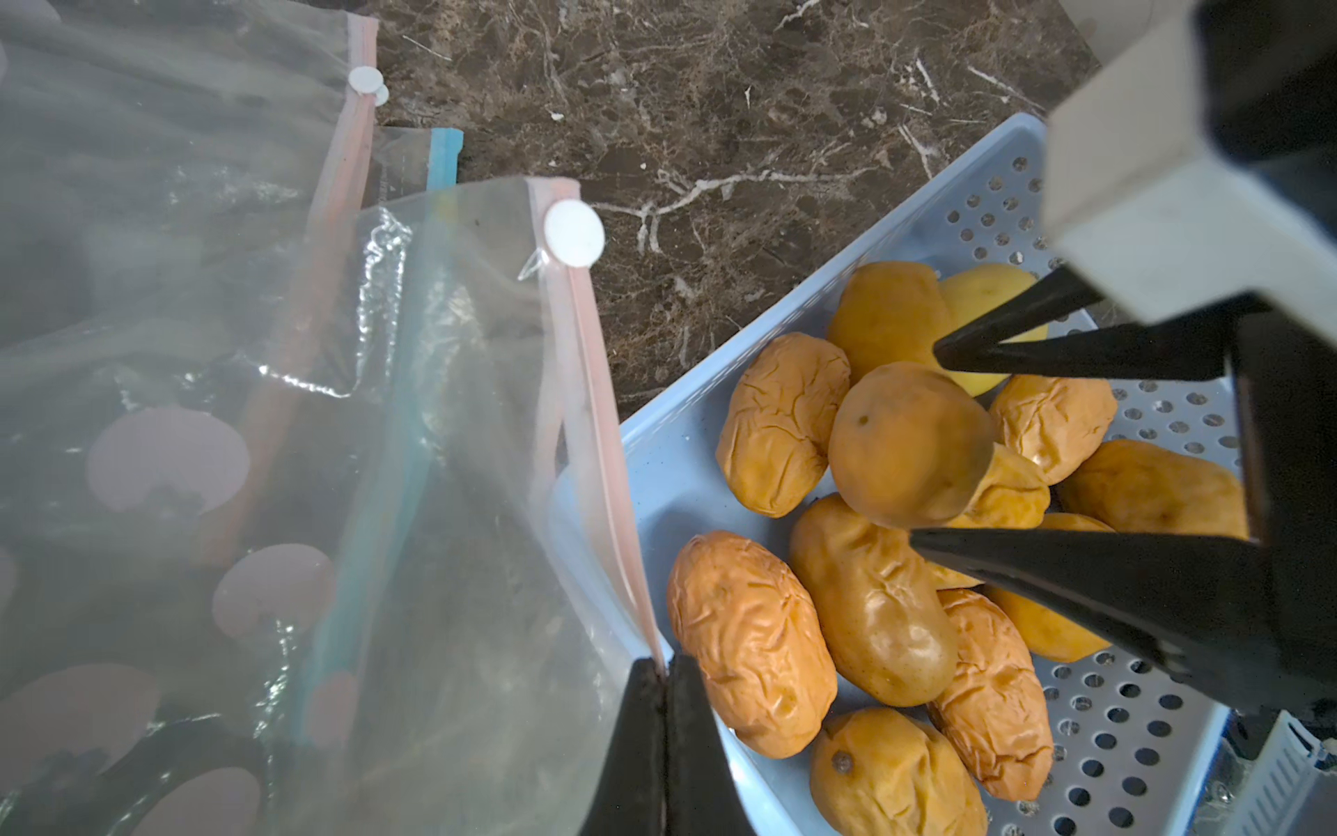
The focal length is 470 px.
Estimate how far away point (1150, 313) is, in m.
0.07
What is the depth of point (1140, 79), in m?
0.07
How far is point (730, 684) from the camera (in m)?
0.19
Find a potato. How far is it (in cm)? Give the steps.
Pixel: (791, 390)
Edge pixels: (756, 512), (806, 335)
Size in the image = sqrt((806 - 756)^2 + (512 - 335)^2) = 184 px
True size: about 8.4 cm
Distance = focal length * true size / size in the image = 470 * 8.4 / 184 = 21.5 cm
